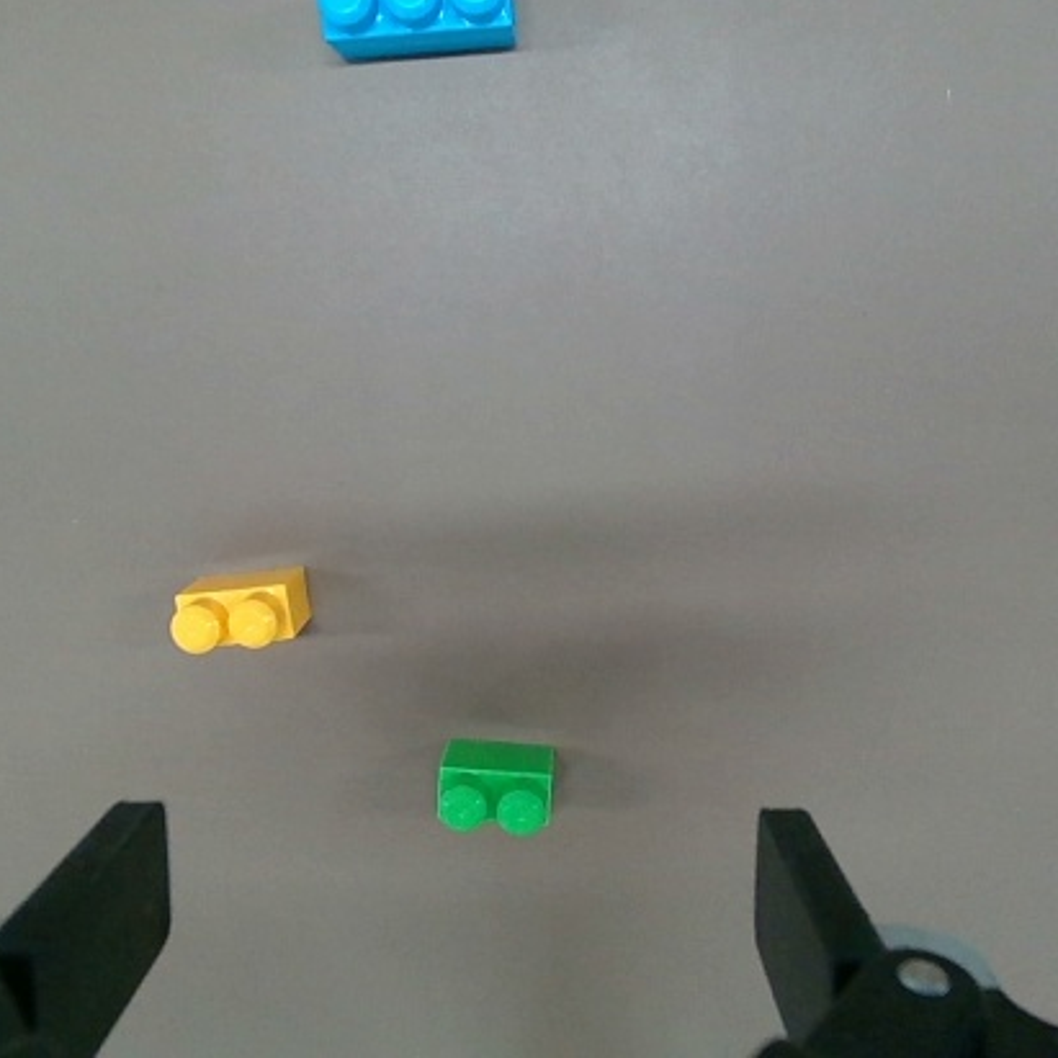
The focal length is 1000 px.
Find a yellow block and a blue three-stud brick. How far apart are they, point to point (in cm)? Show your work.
Yellow block: pixel (227, 608), depth: about 53.1 cm
Blue three-stud brick: pixel (410, 9), depth: about 47.7 cm
Difference in the image plane: about 31.4 cm
Depth difference = 53.1 - 47.7 = 5.4 cm
Straight-line distance = sqrt(difference in the image plane^2 + depth difference^2) = sqrt(31.4^2 + 5.4^2) = 31.9 cm
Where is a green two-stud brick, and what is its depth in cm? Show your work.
Pixel: (490, 781)
Edge pixels: (438, 782), (551, 792)
Apparent span = sqrt((551 - 438)^2 + (792 - 782)^2) = 113 px
Real span: about 6.2 cm
Distance from the camera = focal length * real span / apparent span = 1000 * 6.2 / 113 = 54.9 cm
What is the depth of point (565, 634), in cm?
57.1
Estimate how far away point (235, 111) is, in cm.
53.3
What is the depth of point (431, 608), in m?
0.571
